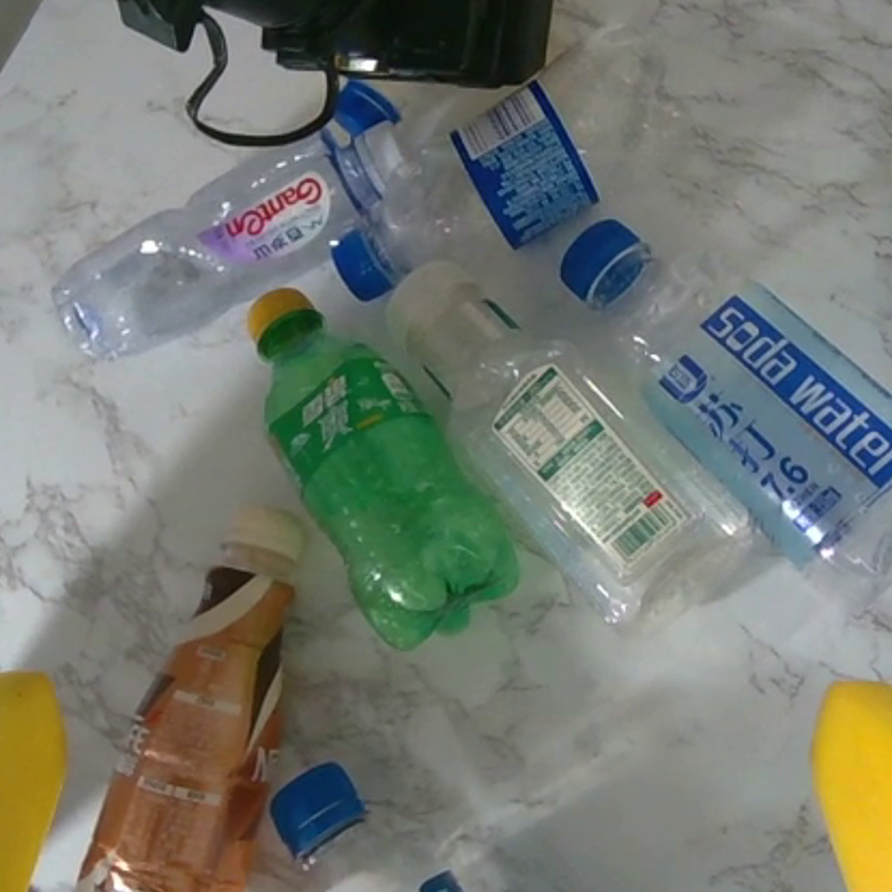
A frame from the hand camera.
From the wrist camera's view, on which side of the gripper, left or right, could another object sit while sharing the brown-labelled bottle at pixel [190, 723]'s side?
Answer:
Left.
Suppose the picture is mirrored top-to-bottom. Is the brown-labelled bottle at pixel [190, 723] then to the left or right of the green bottle at pixel [383, 499]?
Answer:
Left.
